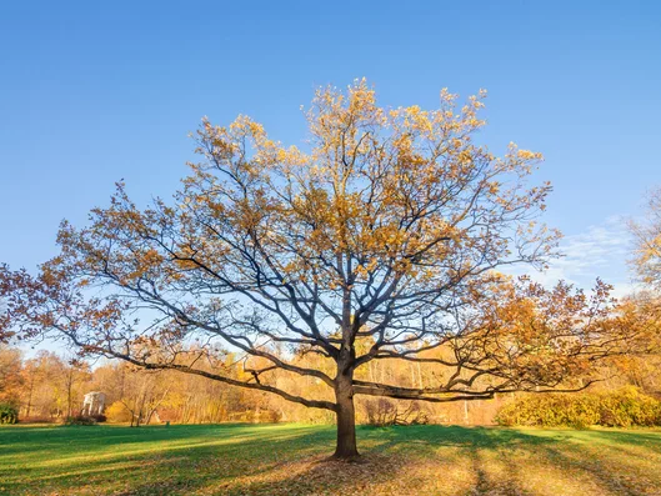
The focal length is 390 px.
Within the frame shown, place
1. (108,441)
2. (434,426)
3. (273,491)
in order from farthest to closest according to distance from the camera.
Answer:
(434,426) > (108,441) > (273,491)

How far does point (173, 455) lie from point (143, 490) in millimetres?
5609

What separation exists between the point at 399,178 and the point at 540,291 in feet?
14.3

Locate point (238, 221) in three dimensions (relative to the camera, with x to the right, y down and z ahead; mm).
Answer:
(-2180, -623, 8988)

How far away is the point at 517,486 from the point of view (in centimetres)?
772

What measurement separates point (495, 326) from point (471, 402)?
2650 centimetres

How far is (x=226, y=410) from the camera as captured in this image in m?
47.3

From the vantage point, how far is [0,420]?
29.3 m

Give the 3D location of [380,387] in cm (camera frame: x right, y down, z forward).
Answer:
(136, 383, 1063)

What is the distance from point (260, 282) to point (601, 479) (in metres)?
8.77

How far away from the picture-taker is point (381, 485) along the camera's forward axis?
7963 mm

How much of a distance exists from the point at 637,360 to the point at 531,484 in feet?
19.8

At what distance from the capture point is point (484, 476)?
28.6 ft

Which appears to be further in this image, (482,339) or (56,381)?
(56,381)

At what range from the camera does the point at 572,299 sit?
9.35 metres

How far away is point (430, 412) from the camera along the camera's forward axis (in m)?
30.3

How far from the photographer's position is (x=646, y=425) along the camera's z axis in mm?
19922

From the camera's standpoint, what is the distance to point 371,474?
8.89 metres

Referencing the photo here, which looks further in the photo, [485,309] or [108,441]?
[108,441]

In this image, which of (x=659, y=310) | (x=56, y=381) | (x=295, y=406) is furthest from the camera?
(x=56, y=381)

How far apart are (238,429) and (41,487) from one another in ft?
74.4

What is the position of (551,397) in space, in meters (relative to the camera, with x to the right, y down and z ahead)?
(12.04, 8.17, 21.55)

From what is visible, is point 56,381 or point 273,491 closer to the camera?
point 273,491
